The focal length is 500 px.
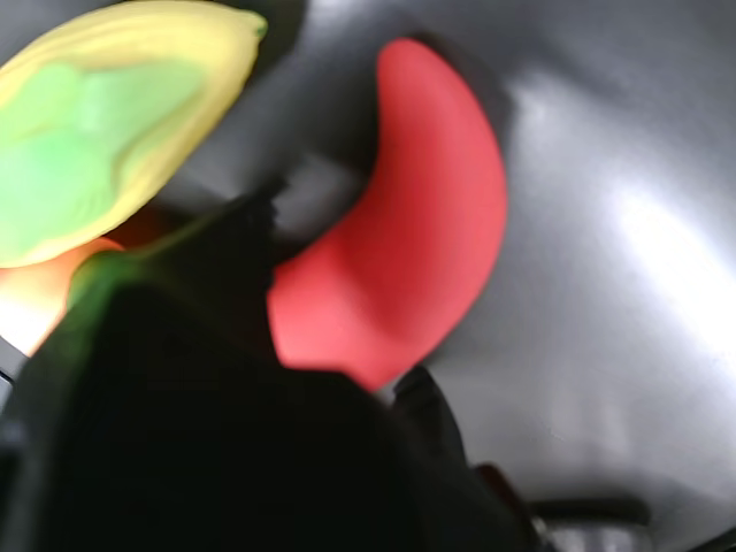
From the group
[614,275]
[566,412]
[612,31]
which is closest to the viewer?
[612,31]

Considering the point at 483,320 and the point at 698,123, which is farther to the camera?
the point at 483,320

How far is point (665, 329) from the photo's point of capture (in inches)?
4.93

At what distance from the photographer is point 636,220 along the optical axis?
0.10 meters

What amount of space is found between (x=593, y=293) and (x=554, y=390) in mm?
44

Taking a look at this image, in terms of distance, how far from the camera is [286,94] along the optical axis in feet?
0.33

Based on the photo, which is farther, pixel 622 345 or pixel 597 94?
pixel 622 345

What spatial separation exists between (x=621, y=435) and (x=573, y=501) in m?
0.07

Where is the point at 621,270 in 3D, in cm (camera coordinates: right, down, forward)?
(6.9, -0.2, 11.3)

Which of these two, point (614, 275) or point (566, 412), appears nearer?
point (614, 275)

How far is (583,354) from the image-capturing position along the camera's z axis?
13.6 centimetres

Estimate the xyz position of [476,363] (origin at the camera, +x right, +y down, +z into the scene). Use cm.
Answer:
(3.6, 2.5, 14.4)

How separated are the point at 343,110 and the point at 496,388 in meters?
0.10

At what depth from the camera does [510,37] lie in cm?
8.1

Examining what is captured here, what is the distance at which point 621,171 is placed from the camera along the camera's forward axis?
9.6 centimetres

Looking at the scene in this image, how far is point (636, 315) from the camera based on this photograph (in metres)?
0.12

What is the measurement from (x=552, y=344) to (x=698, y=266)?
51 mm

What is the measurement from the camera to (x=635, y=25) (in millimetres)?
73

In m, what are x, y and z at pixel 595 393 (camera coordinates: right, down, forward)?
(0.081, 0.039, 0.149)

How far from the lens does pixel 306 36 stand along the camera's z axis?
0.295 ft

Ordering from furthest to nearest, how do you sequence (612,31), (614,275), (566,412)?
(566,412), (614,275), (612,31)

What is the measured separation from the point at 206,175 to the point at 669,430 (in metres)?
0.20

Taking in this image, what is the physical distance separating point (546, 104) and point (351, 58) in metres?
0.04
